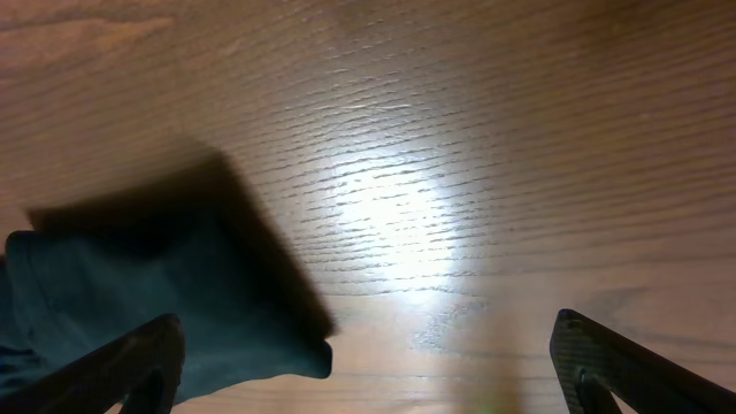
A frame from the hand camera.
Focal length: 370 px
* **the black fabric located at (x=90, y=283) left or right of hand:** left
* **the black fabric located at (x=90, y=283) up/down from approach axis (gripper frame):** down by 3.8 cm
